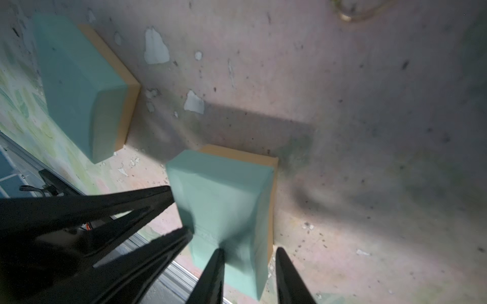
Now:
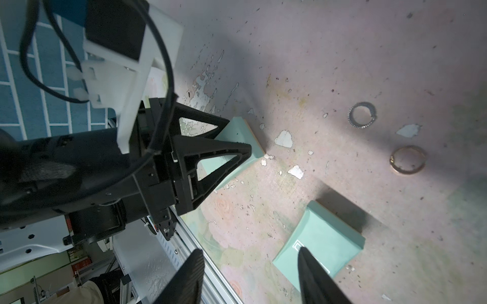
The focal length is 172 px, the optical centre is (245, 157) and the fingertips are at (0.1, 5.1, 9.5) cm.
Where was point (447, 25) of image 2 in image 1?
out of view
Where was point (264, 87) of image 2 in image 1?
out of view
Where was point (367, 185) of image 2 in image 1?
[303, 80]
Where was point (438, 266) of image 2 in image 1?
[439, 191]
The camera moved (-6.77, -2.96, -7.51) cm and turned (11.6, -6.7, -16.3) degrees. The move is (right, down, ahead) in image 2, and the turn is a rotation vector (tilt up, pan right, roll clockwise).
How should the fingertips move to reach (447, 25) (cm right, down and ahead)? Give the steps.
Same point in image 1: out of view, so can't triangulate
Estimated depth ≈ 11.1 cm
Right of the camera ≈ 13.0 cm
Down from the camera ≈ -8.0 cm
From the fingertips = (right, down, depth) − fingertips = (13.0, -8.0, 11.1) − (0.1, 5.1, 9.5) = (12.9, -13.1, 1.6) cm
Is that point where the fingertips would close? no
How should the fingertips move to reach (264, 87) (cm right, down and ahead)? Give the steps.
Same point in image 1: out of view, so can't triangulate
Estimated depth ≈ 19.6 cm
Right of the camera ≈ 2.2 cm
Down from the camera ≈ -7.5 cm
From the fingertips = (right, down, depth) − fingertips = (2.2, -7.5, 19.6) − (0.1, 5.1, 9.5) = (2.1, -12.6, 10.1) cm
Is that point where the fingertips would close? no
